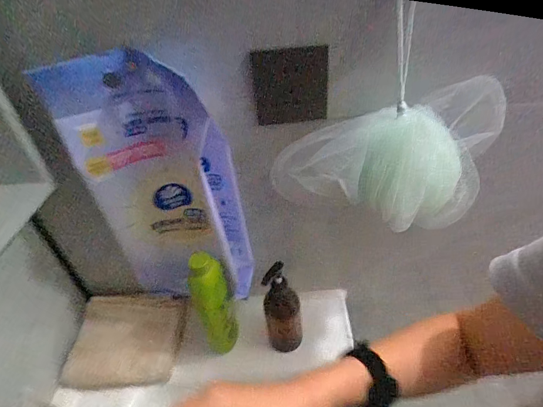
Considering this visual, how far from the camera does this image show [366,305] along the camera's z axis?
66.4 cm

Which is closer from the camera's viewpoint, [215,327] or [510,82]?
[510,82]

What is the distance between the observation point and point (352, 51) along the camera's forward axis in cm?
29.8

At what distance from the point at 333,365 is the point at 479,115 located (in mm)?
323

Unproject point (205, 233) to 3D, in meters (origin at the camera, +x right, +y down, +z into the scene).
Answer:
(-0.104, 0.047, 0.528)

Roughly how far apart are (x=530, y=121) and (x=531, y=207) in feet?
0.524

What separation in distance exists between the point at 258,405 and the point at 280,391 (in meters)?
0.024

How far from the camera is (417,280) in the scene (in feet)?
2.078

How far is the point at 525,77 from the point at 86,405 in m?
0.751

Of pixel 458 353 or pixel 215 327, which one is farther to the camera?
pixel 215 327

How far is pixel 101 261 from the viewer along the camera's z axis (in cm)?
54.5

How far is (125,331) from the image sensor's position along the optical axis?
1.838 feet

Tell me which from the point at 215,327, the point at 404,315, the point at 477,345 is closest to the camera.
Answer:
the point at 477,345

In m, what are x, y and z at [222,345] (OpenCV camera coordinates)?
(-0.083, 0.241, 0.568)

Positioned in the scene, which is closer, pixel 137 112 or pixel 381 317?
pixel 137 112

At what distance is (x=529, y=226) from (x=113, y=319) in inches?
28.11

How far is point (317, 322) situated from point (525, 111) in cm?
45.2

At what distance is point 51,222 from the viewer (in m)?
0.499

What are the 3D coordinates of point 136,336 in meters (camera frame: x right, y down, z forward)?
(-0.224, 0.220, 0.553)

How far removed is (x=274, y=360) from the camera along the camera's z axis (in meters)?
0.574

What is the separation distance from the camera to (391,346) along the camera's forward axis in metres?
0.340

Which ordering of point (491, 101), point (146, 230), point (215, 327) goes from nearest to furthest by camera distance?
point (491, 101)
point (146, 230)
point (215, 327)

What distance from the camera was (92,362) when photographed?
1.743 feet
